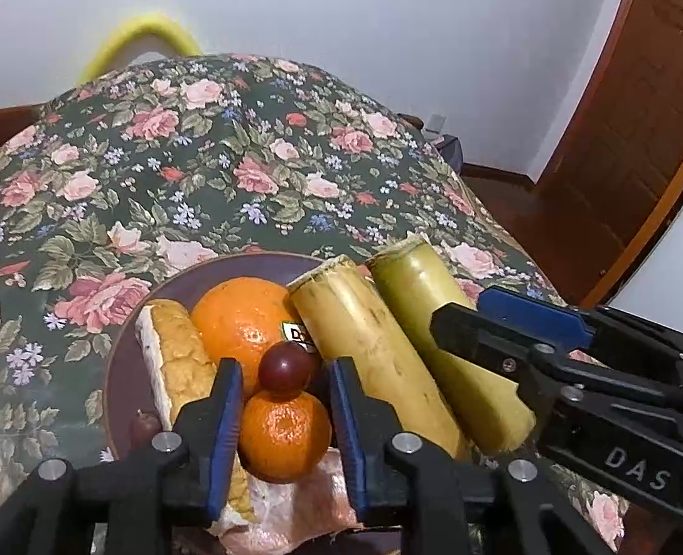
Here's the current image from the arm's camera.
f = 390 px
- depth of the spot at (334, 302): 5.9 inches.
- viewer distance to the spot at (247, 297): 6.6 inches.
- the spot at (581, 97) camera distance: 66.3 inches.
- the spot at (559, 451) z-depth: 3.1 inches.
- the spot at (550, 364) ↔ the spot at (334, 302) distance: 3.3 inches.
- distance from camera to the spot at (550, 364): 4.1 inches.
